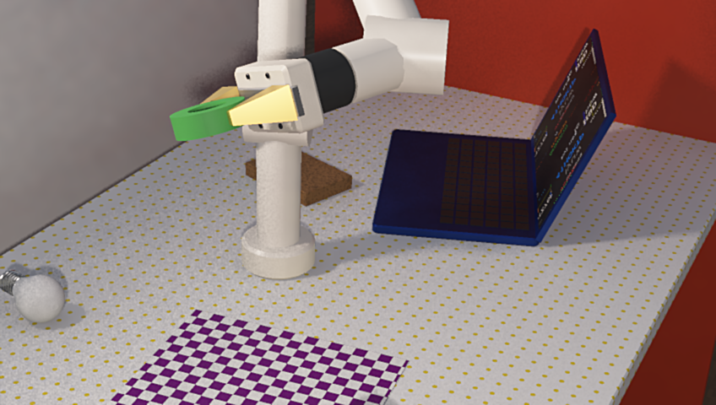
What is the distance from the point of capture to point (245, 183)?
5.213 feet

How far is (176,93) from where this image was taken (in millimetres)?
1806

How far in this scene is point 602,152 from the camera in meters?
1.721

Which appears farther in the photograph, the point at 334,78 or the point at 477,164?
the point at 477,164

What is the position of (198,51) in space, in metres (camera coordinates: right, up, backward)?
(-0.247, 0.235, -1.836)

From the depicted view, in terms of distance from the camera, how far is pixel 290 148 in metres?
1.314

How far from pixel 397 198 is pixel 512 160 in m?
0.207

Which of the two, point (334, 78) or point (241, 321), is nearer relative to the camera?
point (334, 78)

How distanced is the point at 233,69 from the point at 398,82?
965mm

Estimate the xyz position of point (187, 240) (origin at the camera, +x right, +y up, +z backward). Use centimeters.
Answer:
(-20.9, -4.6, -144.5)

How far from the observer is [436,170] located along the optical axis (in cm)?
162.0

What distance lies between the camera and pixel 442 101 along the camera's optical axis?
1873 mm

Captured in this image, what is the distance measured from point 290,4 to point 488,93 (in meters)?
0.706

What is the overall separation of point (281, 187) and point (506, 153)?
0.458 meters

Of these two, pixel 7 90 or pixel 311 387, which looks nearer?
pixel 311 387

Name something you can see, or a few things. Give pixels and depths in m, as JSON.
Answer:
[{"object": "laptop", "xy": [497, 169], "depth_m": 1.628}]

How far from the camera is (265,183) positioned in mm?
1333

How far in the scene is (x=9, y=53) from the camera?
4.768ft
